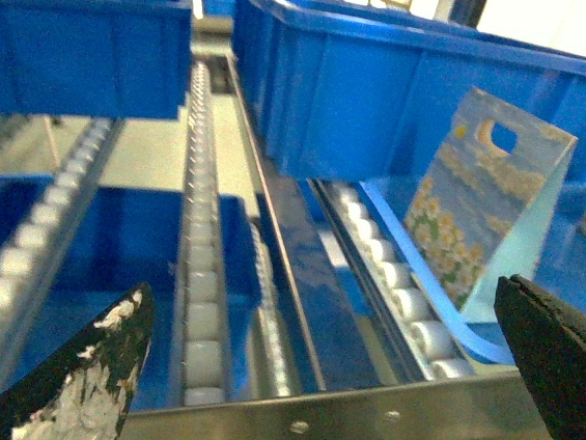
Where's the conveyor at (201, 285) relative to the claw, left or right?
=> left
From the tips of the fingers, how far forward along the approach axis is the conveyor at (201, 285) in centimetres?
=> 17.5 centimeters
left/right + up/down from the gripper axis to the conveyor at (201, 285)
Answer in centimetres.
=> 7.9 centimeters to the left; 15.6 centimeters down
